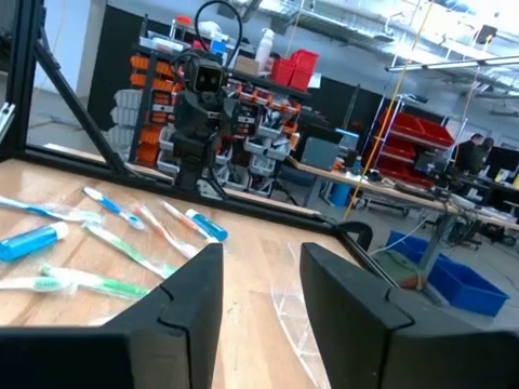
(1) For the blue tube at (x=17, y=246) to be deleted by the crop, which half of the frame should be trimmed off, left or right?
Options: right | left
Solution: left
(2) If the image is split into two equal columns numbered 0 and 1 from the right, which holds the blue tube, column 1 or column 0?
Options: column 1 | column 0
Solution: column 1
